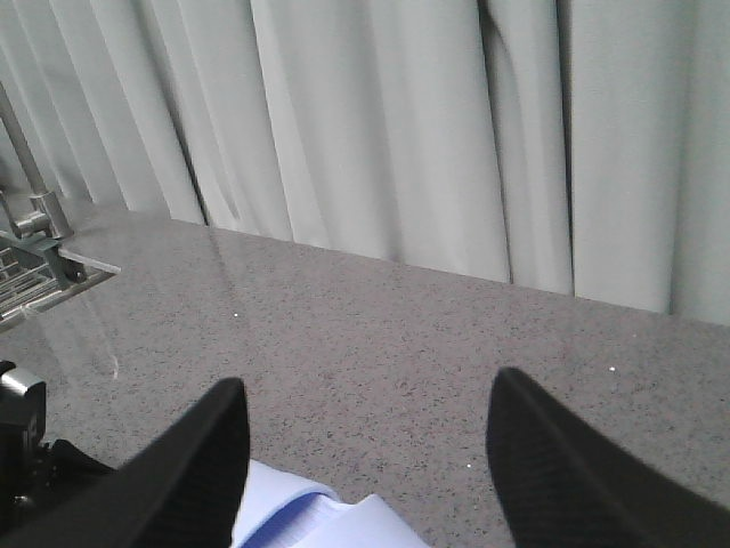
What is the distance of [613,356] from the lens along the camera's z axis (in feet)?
1.74

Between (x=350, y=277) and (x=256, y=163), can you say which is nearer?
(x=350, y=277)

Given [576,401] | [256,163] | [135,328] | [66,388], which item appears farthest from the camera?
[256,163]

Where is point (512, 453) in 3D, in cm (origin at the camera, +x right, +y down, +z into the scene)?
(2.5, 3.4, 10.0)

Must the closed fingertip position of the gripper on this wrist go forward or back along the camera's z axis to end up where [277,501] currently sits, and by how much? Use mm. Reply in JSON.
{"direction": "forward", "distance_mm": 163}

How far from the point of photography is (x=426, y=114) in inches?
25.53

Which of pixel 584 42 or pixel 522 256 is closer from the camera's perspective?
pixel 584 42

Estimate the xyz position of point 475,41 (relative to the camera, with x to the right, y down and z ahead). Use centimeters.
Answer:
(11.0, -22.9, 58.5)

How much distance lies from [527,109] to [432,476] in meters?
0.36

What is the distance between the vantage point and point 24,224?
1016 millimetres

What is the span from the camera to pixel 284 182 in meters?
0.83

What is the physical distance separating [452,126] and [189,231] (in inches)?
22.40

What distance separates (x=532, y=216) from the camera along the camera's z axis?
2.046 feet

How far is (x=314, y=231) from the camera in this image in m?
0.84

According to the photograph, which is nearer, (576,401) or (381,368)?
(576,401)

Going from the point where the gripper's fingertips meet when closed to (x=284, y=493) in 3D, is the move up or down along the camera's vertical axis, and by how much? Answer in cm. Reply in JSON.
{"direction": "down", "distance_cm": 8.6}

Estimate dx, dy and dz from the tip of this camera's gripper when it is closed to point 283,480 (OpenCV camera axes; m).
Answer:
(-0.047, 0.085, 0.183)

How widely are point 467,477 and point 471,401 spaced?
0.283ft

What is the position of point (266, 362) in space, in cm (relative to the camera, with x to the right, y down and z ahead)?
(-11.2, 10.9, 60.6)

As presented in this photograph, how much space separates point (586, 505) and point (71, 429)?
23.43 inches

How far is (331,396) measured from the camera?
539 mm

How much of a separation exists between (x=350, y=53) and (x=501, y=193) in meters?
0.25

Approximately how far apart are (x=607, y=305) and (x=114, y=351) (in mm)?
570

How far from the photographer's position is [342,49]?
26.43 inches

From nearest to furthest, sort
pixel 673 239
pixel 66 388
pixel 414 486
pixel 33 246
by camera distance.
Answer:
pixel 414 486 < pixel 673 239 < pixel 66 388 < pixel 33 246

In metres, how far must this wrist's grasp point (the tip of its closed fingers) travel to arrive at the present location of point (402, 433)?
0.38

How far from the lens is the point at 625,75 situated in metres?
0.50
